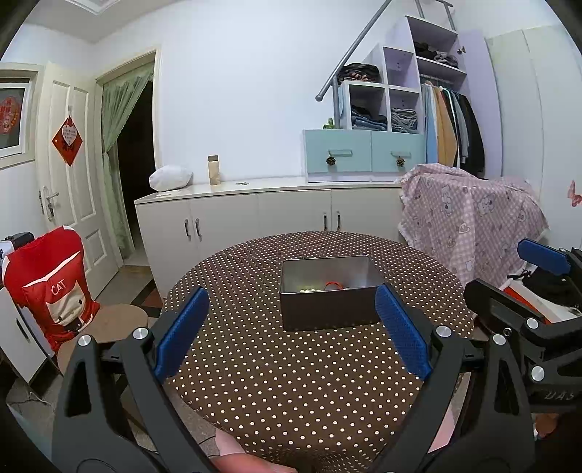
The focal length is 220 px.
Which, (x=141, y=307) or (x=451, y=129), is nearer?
(x=451, y=129)

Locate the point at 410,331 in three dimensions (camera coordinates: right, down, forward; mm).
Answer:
(46, 41, 71)

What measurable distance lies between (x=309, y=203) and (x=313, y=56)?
1.098m

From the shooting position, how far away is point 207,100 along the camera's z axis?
136.1 cm

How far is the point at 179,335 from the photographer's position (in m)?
0.074

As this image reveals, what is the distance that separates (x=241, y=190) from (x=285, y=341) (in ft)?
3.087

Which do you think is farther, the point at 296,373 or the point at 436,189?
the point at 436,189

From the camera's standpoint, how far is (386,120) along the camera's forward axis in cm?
111.9

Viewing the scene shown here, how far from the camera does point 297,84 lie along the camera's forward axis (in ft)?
4.397

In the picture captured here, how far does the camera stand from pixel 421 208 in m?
1.041

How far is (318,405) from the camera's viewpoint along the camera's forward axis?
17.4 cm

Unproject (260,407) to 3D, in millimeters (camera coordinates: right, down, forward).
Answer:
(-33, 187, 174)

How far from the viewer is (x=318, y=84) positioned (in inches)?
52.75

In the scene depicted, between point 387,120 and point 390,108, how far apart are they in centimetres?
7.9

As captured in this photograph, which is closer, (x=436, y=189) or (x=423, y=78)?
(x=436, y=189)

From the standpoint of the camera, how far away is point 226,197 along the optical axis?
1118 millimetres

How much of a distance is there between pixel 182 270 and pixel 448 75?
2.286m
